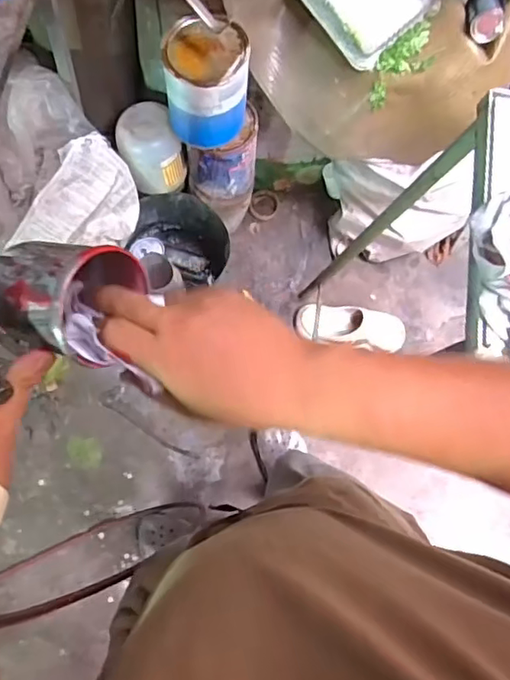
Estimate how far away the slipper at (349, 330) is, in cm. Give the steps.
Opposite edges: (294, 317), (405, 334)
Real size parallel to the image plane ≈ 30.1 cm
Size in pixels = √((405 - 294)² + (334 - 317)²) = 112 px
Focal length ≈ 560 px
Depth = focal length × real size / size in pixels = 560 × 30.1 / 112 = 150.5 cm
